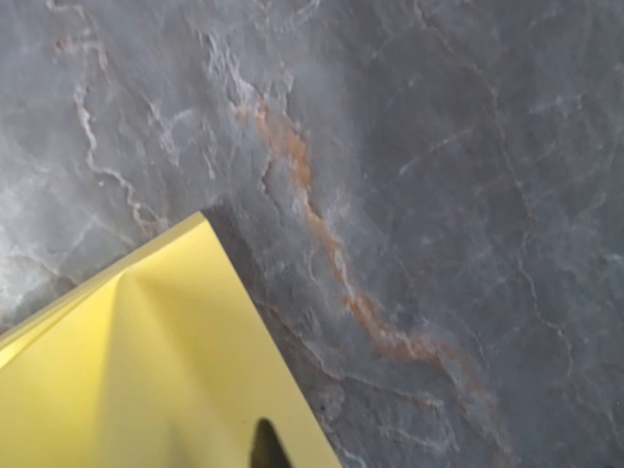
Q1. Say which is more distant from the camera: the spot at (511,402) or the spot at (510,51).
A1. I'd go with the spot at (511,402).

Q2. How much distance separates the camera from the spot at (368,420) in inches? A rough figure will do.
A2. About 5in.

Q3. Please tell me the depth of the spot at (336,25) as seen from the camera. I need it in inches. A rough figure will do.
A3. I'd say 4in.

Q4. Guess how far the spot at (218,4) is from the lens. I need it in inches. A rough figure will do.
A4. Estimated at 4in.

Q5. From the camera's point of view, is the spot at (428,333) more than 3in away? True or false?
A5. True

